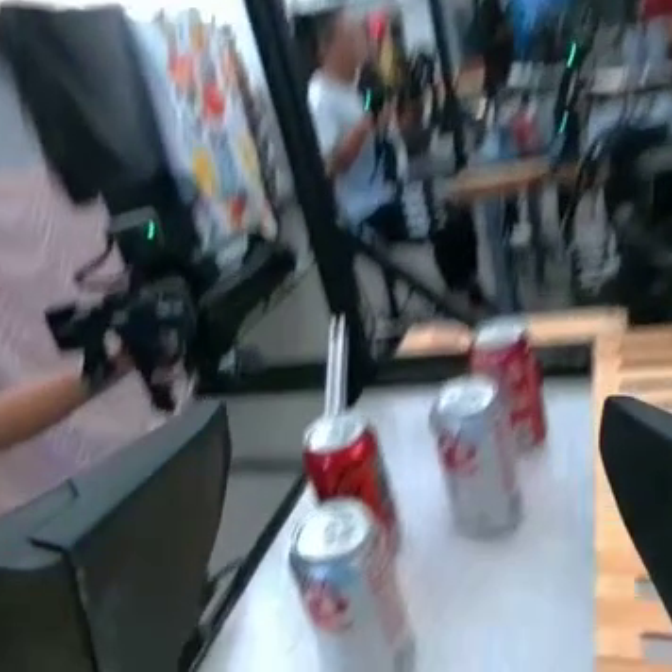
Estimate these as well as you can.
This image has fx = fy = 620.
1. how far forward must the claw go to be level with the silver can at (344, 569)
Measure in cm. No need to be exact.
21cm
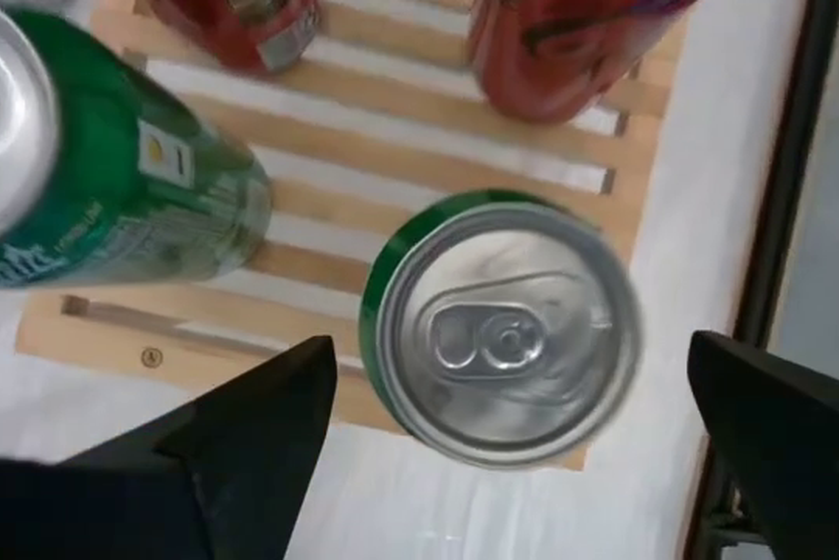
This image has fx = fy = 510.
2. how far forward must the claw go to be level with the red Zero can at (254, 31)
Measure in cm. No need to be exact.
10cm
